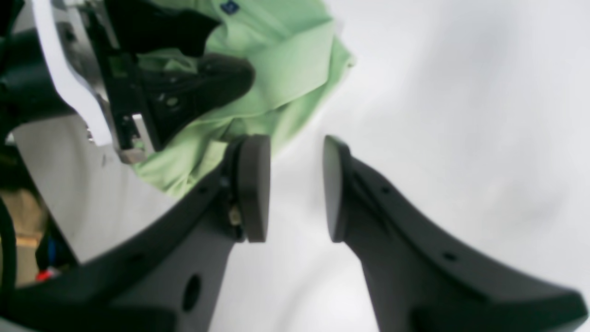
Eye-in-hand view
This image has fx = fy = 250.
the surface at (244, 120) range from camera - 22.7 cm
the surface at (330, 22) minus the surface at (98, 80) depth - 7.1 cm
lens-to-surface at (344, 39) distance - 22.3 cm
